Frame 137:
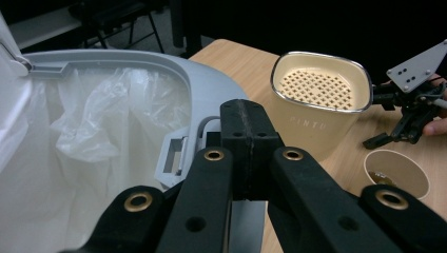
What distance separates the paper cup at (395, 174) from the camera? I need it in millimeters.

About 335 millimeters.

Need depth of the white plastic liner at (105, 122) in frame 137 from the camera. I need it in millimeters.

About 183 millimeters.

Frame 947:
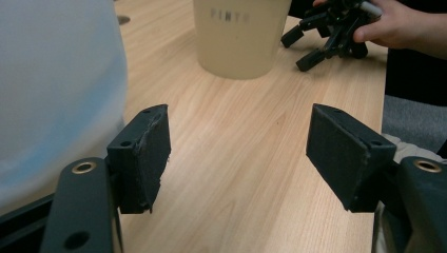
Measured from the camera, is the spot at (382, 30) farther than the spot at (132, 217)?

Yep.

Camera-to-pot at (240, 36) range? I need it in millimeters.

About 308 millimeters.

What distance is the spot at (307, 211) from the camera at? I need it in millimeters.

About 222 millimeters.

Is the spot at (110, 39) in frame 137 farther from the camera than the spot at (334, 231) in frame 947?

Yep.

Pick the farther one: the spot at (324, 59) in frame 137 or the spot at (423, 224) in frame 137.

The spot at (324, 59) in frame 137.

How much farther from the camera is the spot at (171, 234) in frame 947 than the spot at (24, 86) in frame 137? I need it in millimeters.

38 millimeters.

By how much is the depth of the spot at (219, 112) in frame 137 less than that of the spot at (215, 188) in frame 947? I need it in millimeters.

129 millimeters.

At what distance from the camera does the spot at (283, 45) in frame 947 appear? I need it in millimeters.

About 448 millimeters.

